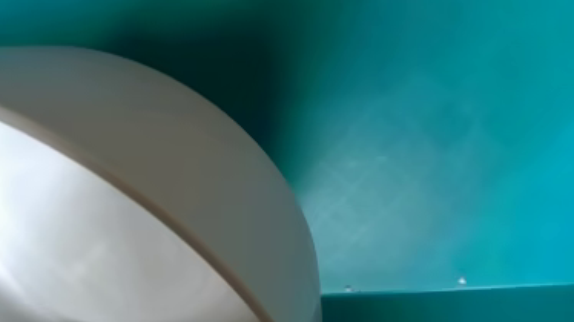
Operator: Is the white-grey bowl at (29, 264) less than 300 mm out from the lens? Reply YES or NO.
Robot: YES
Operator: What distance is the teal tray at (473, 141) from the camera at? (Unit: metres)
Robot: I'd say 0.139 m.
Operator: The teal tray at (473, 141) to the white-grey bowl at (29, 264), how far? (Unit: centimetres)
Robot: ~12.8 cm
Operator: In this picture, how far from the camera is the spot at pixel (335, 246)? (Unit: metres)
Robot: It's about 0.157 m away.
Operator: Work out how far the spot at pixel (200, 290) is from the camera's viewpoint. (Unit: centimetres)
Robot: 13.8 cm or so.
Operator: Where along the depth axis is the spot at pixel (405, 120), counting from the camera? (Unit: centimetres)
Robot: Around 13.8 cm.
